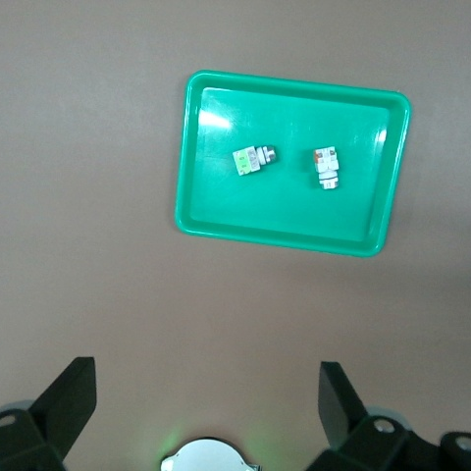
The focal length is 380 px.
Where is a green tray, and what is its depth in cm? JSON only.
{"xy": [278, 205], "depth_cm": 62.5}
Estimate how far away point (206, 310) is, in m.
0.673
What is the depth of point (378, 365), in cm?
67.7
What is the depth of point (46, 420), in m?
0.114
